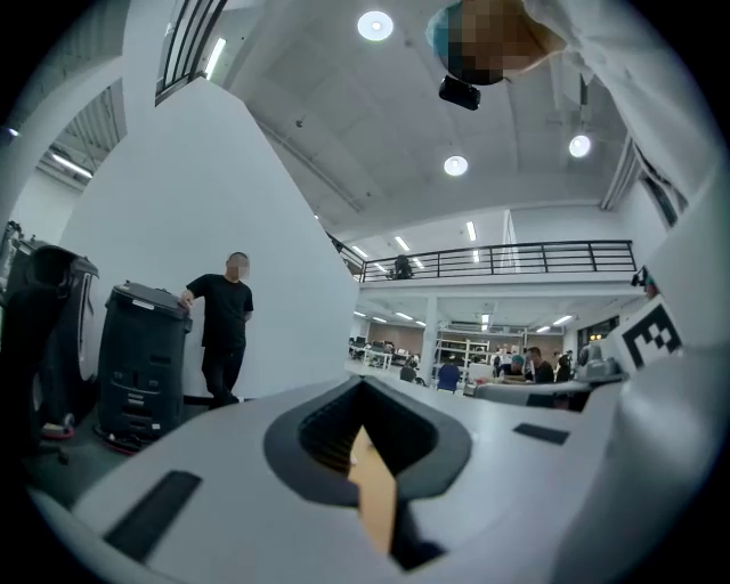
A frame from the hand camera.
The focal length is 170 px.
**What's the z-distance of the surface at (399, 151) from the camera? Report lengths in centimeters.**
362.3 centimeters.

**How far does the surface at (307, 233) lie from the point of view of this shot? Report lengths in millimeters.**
2190 millimeters.

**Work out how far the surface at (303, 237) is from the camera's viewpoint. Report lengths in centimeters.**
214.8 centimeters.

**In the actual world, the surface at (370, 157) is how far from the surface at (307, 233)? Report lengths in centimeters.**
347.0 centimeters.

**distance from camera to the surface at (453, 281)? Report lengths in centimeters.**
353.7 centimeters.

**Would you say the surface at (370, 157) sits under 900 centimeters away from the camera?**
Yes.

